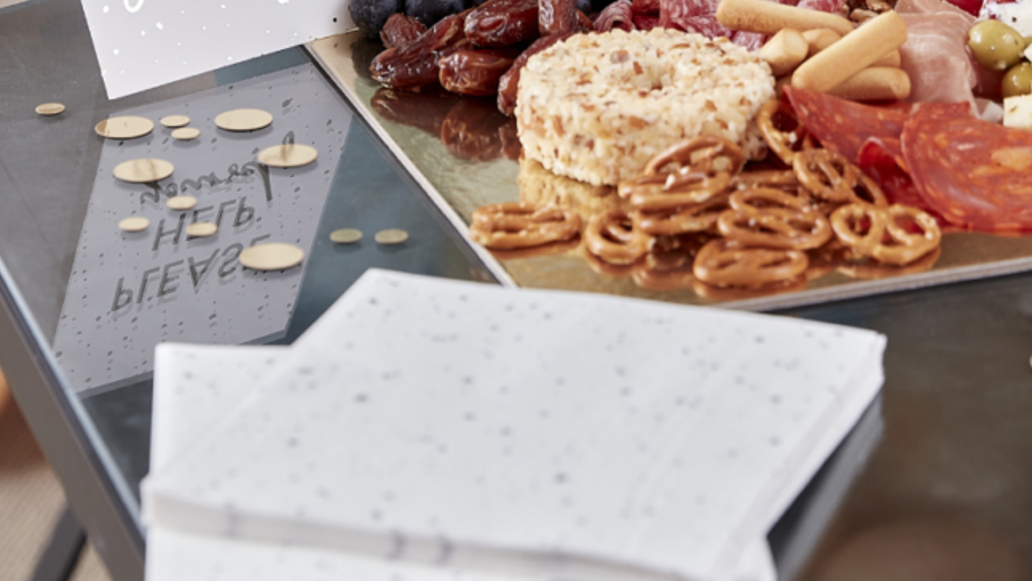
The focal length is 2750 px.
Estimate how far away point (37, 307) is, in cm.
86.3
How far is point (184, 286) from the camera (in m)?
0.86
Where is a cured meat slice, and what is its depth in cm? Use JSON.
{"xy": [1007, 173], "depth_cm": 88.1}
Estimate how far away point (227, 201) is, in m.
0.91
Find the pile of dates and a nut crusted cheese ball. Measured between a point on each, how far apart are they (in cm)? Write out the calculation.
Pile of dates: pixel (482, 42), depth ~ 97.2 cm
Nut crusted cheese ball: pixel (637, 99), depth ~ 89.8 cm
Gap across the image ~ 5.5 cm
Depth gap = 97.2 - 89.8 = 7.4 cm
Distance = sqrt(gap across the image**2 + depth gap**2) = sqrt(5.5**2 + 7.4**2) = 9.2 cm
